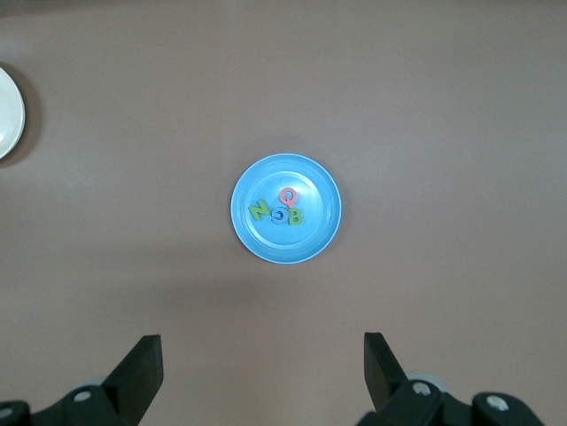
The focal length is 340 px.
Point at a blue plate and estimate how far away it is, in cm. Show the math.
Pixel: (266, 244)
Opposite edges: (230, 209), (341, 209)
Span in the image = 341 - 230 = 111 px
True span ≈ 19.8 cm
Depth = focal length · true span / span in the image = 340 · 19.8 / 111 = 60.6 cm
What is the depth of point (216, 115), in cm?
62.9
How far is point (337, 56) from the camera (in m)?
0.620
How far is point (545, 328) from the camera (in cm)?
64.2
